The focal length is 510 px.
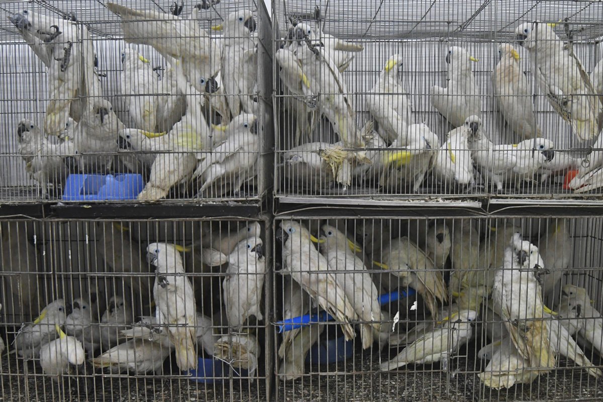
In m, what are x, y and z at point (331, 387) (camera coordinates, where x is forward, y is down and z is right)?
(2.94, 1.08, 0.18)

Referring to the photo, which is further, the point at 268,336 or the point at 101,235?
the point at 101,235

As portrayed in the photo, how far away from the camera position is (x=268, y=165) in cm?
319

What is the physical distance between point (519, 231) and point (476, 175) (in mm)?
491

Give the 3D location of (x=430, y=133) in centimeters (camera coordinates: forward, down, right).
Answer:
(301, -40, 76)

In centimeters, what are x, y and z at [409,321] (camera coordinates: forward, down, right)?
(275, 65, 58)

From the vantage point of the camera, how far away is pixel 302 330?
299 centimetres

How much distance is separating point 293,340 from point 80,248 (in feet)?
5.94

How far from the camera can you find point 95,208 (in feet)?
8.85

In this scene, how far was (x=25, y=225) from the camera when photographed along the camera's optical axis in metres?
3.02

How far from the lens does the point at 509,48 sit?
3168 millimetres

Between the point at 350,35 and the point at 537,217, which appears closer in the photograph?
the point at 537,217

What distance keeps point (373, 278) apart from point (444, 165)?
93 cm

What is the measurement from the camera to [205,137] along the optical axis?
290 cm

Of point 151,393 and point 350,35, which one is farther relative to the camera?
point 350,35

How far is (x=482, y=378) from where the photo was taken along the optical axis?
2723 millimetres

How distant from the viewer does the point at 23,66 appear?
3.52 m

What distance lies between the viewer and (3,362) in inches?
124

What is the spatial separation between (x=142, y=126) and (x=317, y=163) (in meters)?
1.13

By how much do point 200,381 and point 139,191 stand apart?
3.79ft

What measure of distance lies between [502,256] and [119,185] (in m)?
2.38
